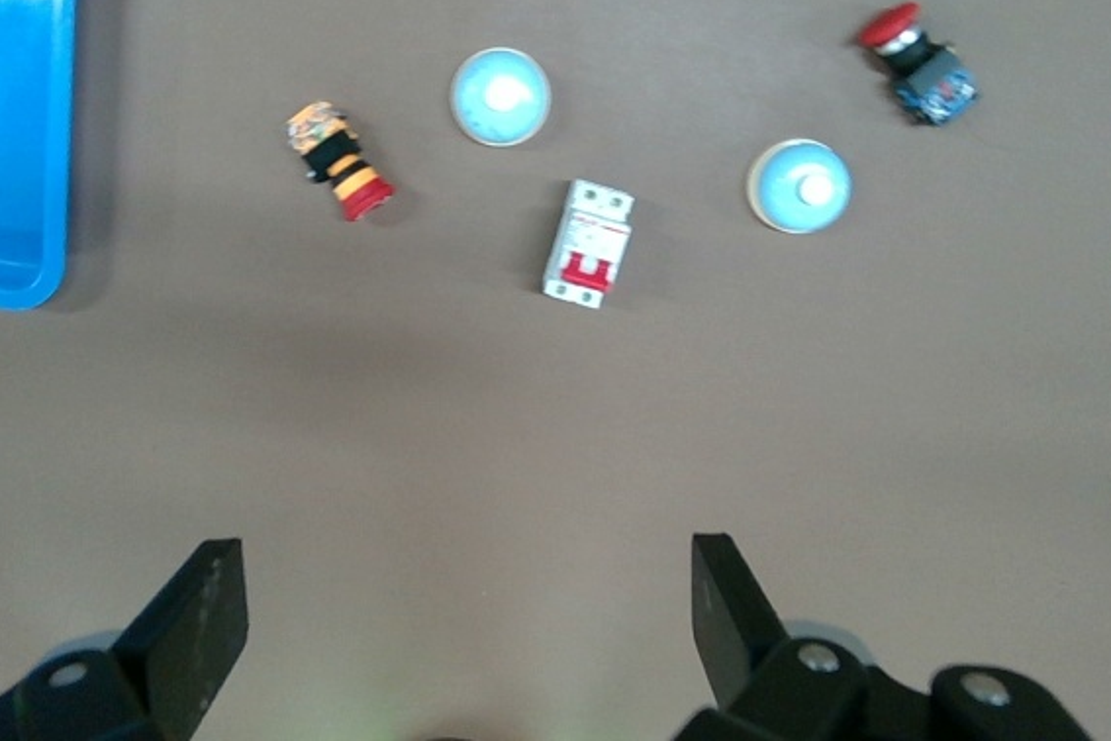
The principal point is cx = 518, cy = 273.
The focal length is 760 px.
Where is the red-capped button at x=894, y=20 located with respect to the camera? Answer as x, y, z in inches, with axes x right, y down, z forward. (9.4, -6.3, 18.8)
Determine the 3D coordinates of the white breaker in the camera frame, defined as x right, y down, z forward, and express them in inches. (1.8, -1.0, 18.4)
